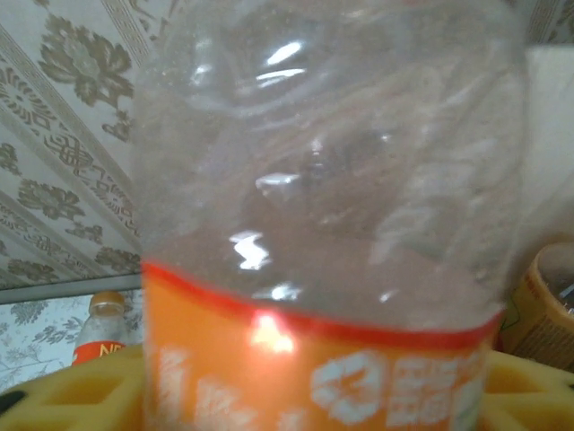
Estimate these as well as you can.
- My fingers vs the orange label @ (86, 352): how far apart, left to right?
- Left 223 millimetres
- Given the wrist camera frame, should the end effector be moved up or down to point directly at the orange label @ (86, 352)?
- Down
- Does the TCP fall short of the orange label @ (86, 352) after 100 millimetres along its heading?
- Yes
